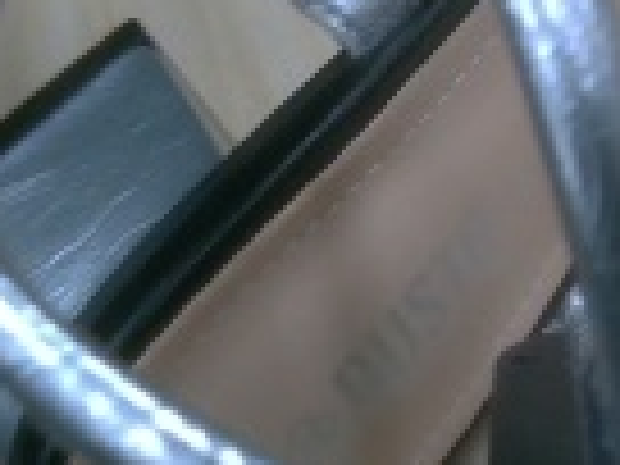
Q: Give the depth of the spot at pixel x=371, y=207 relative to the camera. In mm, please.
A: 108 millimetres
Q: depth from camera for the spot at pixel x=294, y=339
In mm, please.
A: 89 millimetres
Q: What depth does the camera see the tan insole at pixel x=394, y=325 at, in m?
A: 0.096 metres
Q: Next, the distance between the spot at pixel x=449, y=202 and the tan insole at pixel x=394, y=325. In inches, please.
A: 1.0 inches
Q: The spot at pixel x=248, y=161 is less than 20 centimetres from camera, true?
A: yes
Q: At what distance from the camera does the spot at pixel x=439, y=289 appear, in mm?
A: 99 millimetres
